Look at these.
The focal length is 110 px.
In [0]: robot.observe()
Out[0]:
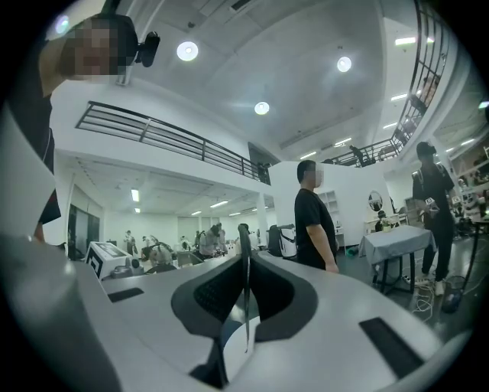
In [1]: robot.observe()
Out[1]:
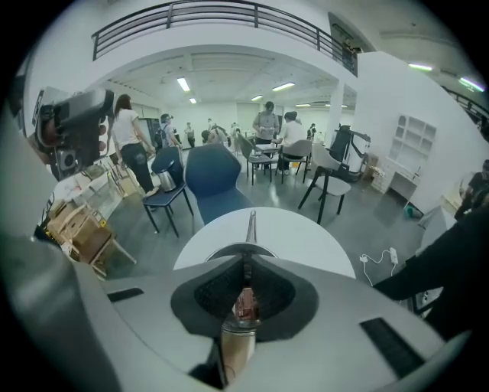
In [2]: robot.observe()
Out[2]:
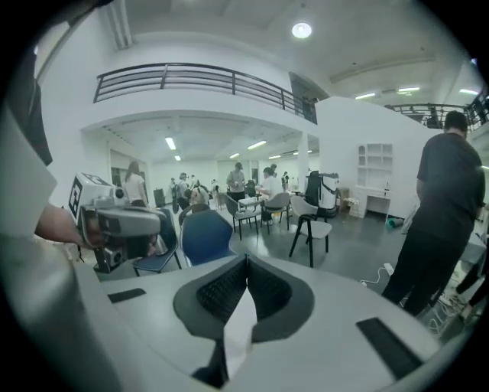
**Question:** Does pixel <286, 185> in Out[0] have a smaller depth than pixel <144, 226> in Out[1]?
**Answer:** no

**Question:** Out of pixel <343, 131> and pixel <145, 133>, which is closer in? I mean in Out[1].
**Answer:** pixel <343, 131>

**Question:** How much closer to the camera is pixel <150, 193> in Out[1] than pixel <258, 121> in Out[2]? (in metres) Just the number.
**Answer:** 1.64

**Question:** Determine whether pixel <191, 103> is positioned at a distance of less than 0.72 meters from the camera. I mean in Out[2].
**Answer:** no

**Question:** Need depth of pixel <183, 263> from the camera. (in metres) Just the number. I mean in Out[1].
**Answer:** 0.31

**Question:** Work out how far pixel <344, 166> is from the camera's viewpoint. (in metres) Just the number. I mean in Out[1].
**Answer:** 1.18

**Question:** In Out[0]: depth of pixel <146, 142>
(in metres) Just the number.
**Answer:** 2.11

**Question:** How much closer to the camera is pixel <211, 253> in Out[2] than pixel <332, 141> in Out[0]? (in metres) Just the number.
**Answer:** 6.01

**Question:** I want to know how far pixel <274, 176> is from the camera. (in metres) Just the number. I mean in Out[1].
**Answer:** 2.48

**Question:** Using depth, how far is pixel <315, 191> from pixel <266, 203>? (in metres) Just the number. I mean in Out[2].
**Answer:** 1.54

